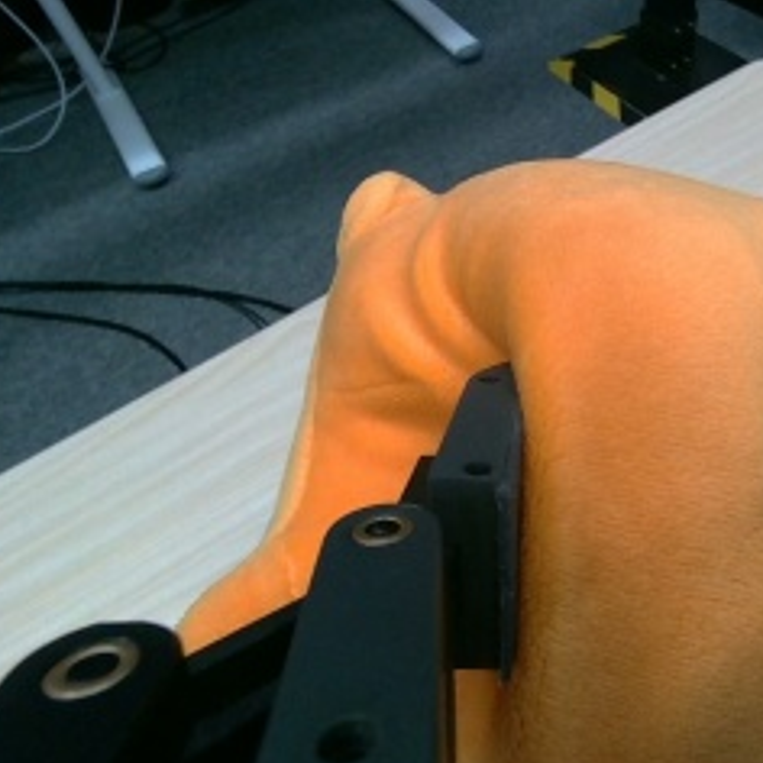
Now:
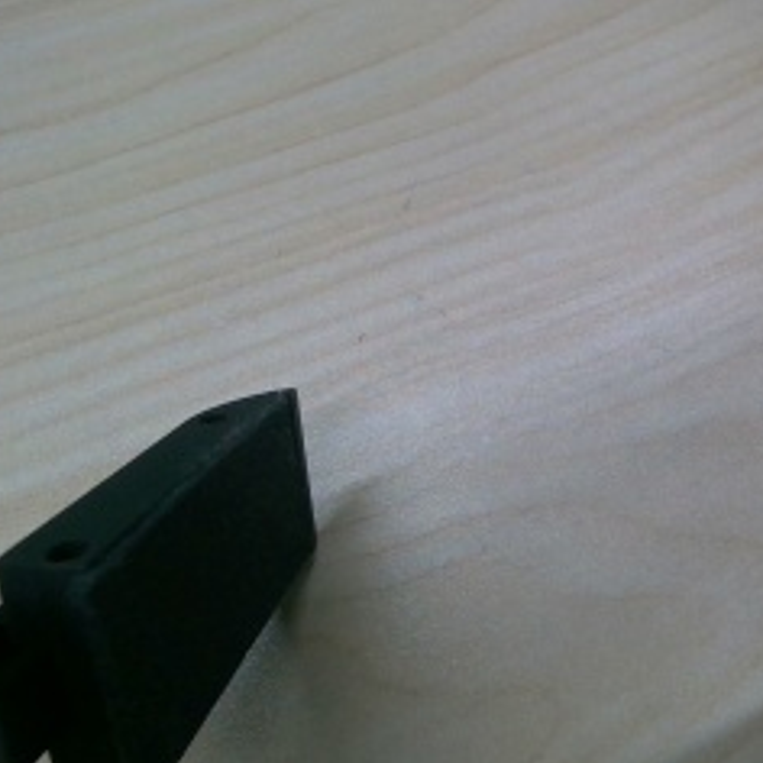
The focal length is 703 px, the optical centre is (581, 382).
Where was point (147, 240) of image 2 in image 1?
out of view
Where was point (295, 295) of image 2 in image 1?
out of view
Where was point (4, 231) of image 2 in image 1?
out of view
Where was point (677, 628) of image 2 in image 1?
out of view
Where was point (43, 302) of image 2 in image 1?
out of view
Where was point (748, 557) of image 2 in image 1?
out of view
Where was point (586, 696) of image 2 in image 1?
out of view
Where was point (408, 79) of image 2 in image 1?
out of view
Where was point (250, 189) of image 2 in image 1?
out of view
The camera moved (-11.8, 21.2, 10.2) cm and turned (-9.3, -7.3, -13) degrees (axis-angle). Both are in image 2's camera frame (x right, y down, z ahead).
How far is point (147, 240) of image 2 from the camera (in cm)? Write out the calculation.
Same point in image 1: out of view, so can't triangulate
Depth ~ 12.2 cm
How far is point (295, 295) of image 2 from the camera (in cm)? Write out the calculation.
Same point in image 1: out of view, so can't triangulate
Depth ~ 11.6 cm
